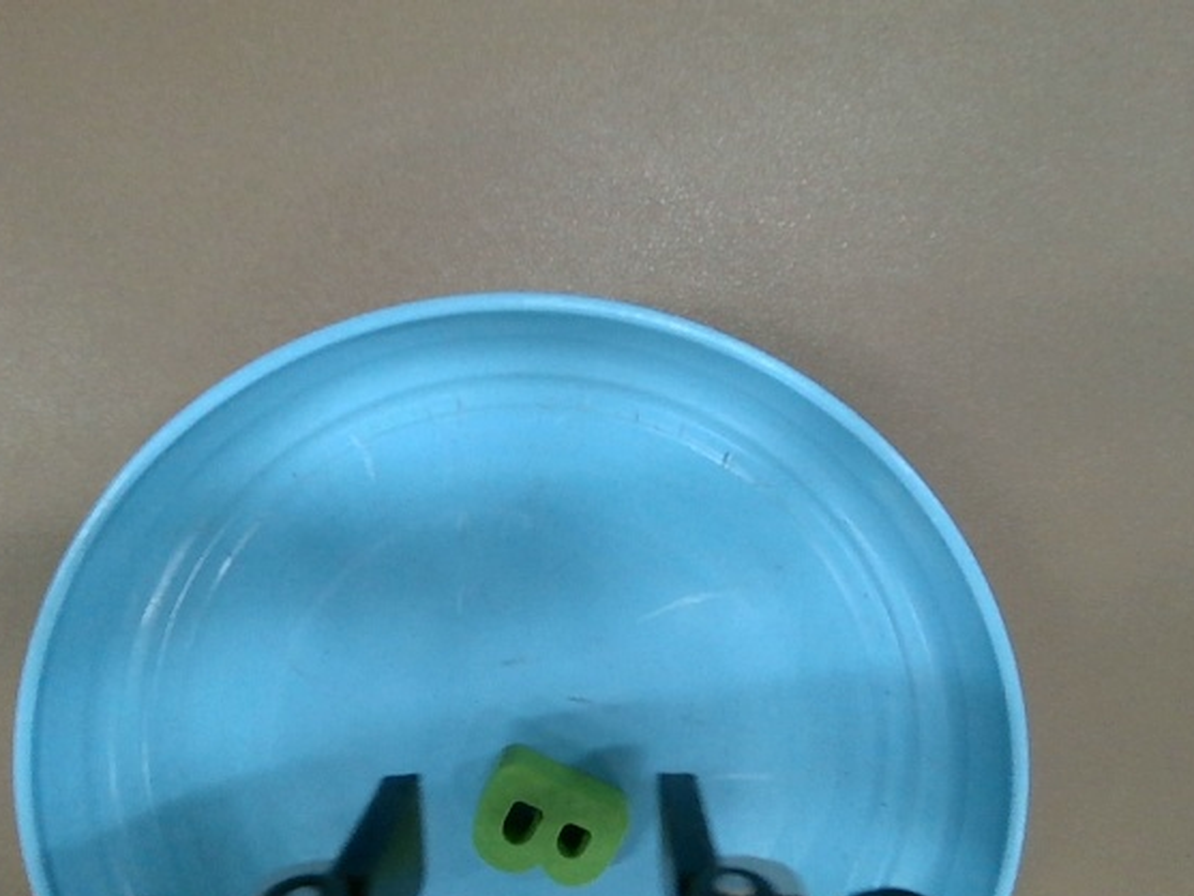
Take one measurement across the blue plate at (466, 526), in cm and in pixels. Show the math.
Actual span ~ 19.5 cm
Edges: (27, 667), (1011, 654)
Apparent span = sqrt((1011 - 27)**2 + (667 - 654)**2) = 984 px
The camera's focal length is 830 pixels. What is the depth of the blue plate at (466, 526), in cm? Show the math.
Depth = focal length * actual span / apparent span = 830 * 19.5 / 984 = 16.4 cm
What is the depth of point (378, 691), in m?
0.18
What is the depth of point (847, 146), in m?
0.17
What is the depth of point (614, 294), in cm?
17.0
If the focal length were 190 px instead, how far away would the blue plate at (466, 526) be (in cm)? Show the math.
Depth = focal length * actual span / apparent span = 190 * 19.5 / 984 = 3.8 cm
